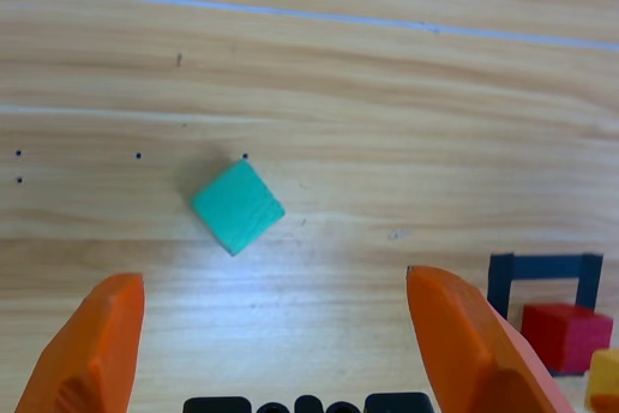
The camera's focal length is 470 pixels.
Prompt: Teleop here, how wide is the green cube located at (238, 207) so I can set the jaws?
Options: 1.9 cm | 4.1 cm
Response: 4.1 cm

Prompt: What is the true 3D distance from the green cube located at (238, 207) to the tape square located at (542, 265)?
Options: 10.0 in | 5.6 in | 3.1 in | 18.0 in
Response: 10.0 in

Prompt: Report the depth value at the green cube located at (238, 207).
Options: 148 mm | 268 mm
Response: 268 mm

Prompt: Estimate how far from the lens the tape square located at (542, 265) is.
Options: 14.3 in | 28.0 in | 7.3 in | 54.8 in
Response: 14.3 in

